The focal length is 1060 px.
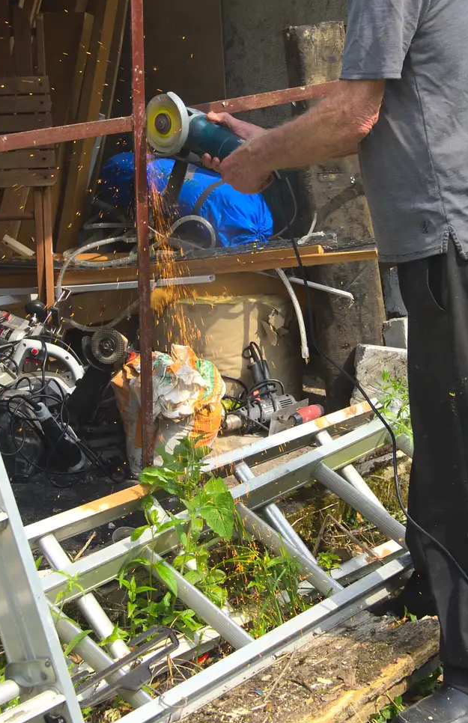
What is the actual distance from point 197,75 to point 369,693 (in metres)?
4.89

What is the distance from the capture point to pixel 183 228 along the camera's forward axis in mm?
5209

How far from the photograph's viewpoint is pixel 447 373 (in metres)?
2.75

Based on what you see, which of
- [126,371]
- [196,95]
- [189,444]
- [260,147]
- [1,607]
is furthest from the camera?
[196,95]

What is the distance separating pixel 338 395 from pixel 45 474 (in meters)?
1.43

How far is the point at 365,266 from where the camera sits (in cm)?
499

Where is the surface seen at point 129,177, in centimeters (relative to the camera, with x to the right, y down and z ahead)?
(-59, -105, 597)

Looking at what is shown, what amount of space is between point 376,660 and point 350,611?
0.78 feet

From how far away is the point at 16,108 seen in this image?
16.4 ft

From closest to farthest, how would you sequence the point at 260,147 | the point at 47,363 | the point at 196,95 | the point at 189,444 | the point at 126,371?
the point at 260,147, the point at 189,444, the point at 126,371, the point at 47,363, the point at 196,95

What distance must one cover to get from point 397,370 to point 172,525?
183cm

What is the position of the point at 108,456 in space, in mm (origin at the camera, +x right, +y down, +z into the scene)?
(-534, 399, 4545)

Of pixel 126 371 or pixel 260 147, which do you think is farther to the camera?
pixel 126 371

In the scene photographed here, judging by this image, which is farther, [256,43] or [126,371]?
[256,43]

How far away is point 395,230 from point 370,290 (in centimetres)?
228

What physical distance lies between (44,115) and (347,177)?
4.88 feet

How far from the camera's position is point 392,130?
8.69 feet

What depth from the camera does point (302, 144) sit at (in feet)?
8.98

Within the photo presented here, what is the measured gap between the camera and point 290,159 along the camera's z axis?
280cm

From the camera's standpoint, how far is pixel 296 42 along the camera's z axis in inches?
193

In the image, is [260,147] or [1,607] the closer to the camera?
[1,607]

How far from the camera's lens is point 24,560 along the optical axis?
2137 mm

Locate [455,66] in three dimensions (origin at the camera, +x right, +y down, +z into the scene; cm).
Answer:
(55, -73, 258)
